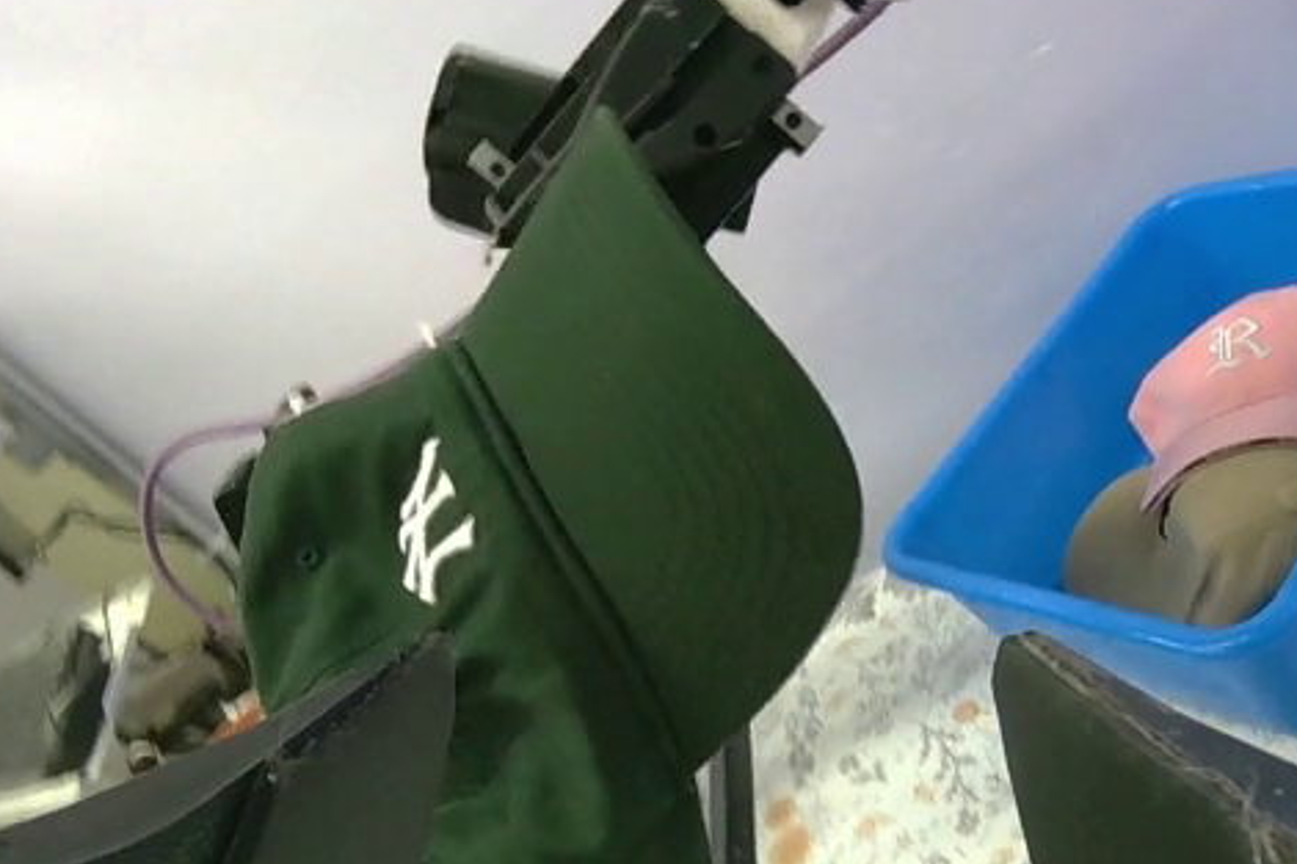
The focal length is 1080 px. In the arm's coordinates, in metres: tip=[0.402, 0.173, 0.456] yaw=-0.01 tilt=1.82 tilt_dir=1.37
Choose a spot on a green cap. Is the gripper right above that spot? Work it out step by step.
Green cap: pixel (600, 489)
Where the gripper would land: below the image
Error right in the image ~ -0.041 m
Error up in the image ~ 0.091 m
Image right, in the arm's axes = (cos(yaw), sin(yaw)) = (cos(-0.01), sin(-0.01)) = (1.000, -0.010)
Image up, in the arm's axes = (-sin(yaw), cos(yaw)) = (0.010, 1.000)
Move = error right * image right + error up * image up = -0.041 * (1.000, -0.010) + 0.091 * (0.010, 1.000) = (-0.040, 0.091) m
Target = tip + move = (0.402, 0.173) + (-0.040, 0.091) = (0.362, 0.264) m
Distance to move = sqrt((-0.040)**2 + 0.091**2) = 0.099 m
Lined up (within 0.02 m)? 0.099 >= 0.02, so no
